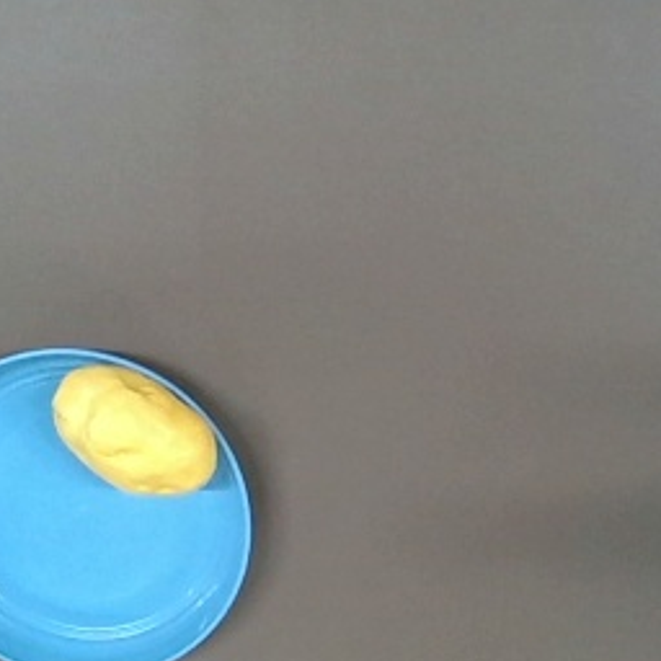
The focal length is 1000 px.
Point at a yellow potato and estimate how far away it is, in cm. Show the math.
Position in the image: (120, 422)
Endpoints: (65, 377), (202, 487)
Span in the image = √((202 - 65)² + (487 - 377)²) = 176 px
Actual span ≈ 9.0 cm
Distance from the camera = focal length · actual span / span in the image = 1000 · 9.0 / 176 = 51.1 cm
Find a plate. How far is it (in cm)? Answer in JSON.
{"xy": [86, 582], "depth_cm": 58.1}
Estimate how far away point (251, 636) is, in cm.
58.9
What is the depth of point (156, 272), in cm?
53.9
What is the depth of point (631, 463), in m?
0.550
